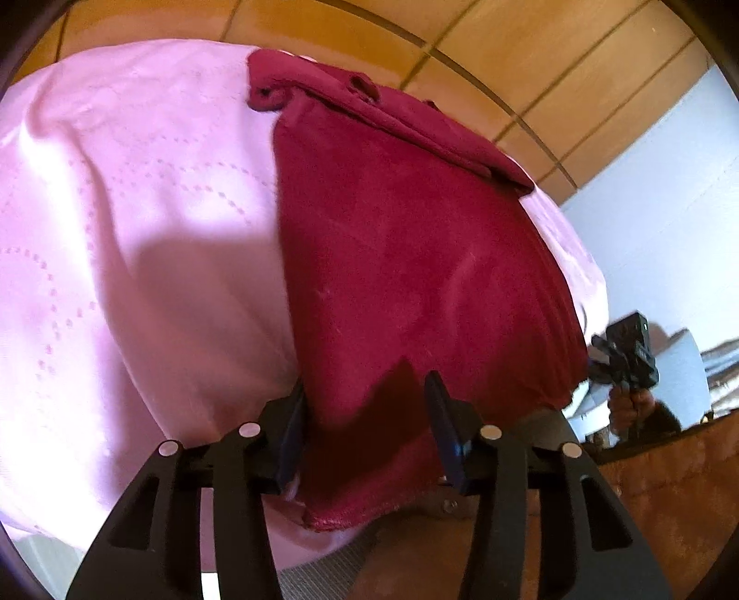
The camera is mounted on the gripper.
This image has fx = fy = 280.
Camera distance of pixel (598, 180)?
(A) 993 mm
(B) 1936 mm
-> (A)
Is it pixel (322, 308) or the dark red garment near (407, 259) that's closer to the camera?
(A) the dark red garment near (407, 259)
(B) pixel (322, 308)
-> (B)
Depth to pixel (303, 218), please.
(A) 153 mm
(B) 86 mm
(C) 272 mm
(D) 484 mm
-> (A)
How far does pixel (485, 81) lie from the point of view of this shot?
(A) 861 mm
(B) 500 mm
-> (B)
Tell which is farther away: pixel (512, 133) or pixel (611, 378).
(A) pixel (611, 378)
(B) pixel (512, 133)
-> (B)
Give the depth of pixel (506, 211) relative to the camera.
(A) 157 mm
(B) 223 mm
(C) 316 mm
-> (C)
